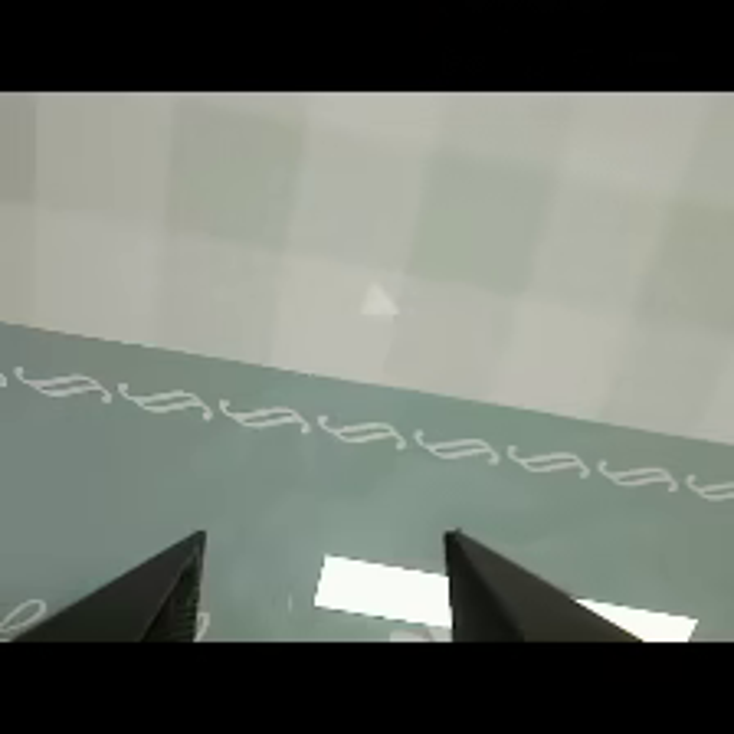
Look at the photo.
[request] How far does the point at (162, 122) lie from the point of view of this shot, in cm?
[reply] Roughly 23.4 cm.
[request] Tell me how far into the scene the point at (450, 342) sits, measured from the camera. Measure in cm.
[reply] Roughly 26.6 cm.
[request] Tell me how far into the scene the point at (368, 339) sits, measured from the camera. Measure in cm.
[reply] Roughly 26.5 cm.
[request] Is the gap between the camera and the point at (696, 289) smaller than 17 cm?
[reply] No.
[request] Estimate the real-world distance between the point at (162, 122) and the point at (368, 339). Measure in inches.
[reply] Roughly 3.8 in.
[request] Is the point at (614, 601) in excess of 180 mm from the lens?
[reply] Yes.
